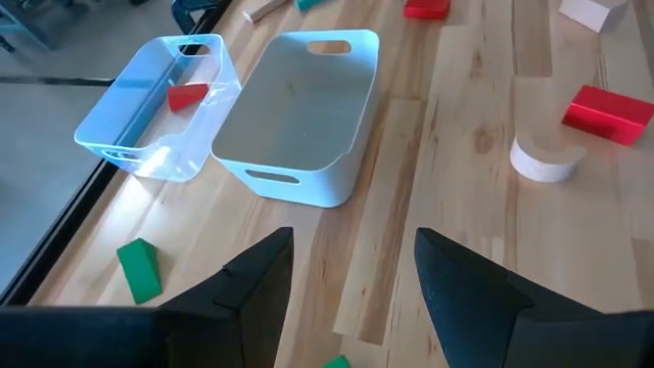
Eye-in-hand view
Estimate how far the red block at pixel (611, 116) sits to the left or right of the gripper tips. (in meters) right: 0.252
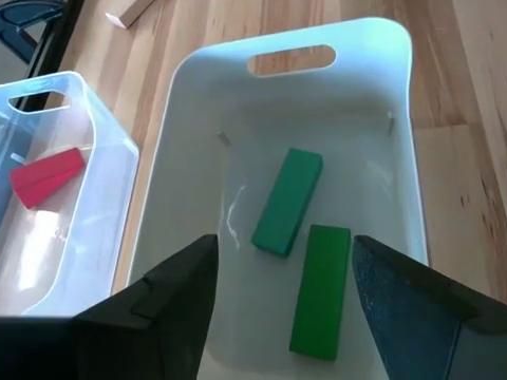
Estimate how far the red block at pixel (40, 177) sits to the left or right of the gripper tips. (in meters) left: 0.208
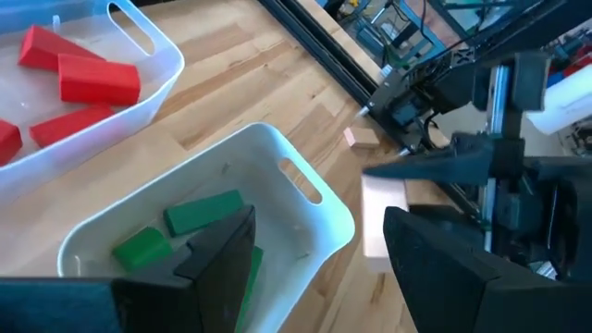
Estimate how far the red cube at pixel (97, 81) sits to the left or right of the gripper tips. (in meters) left: 0.189
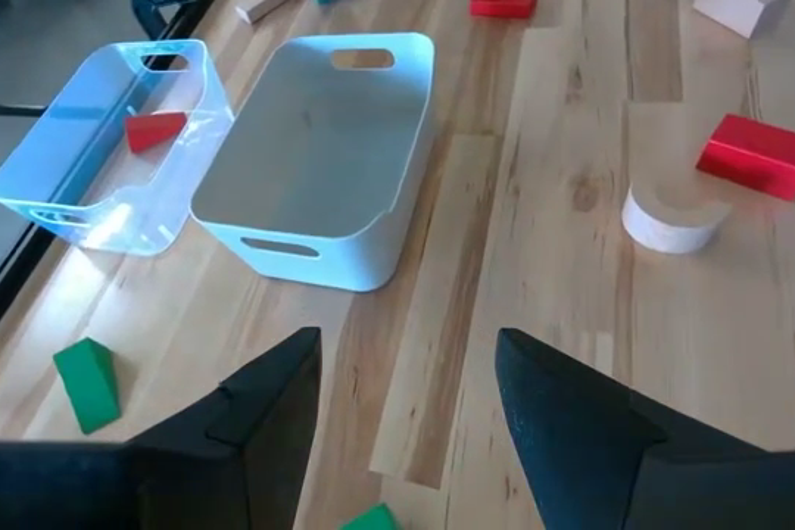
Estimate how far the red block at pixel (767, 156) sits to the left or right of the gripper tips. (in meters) right: 0.246
